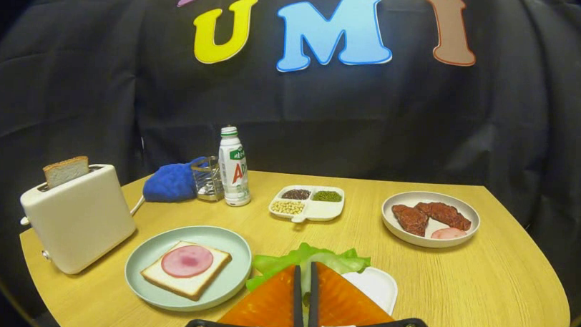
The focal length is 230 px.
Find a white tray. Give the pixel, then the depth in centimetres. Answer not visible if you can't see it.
(378, 285), 25.5 centimetres
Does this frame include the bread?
yes
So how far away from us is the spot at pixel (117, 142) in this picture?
around 95.9 centimetres
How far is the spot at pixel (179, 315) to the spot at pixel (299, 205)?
around 36.2 centimetres
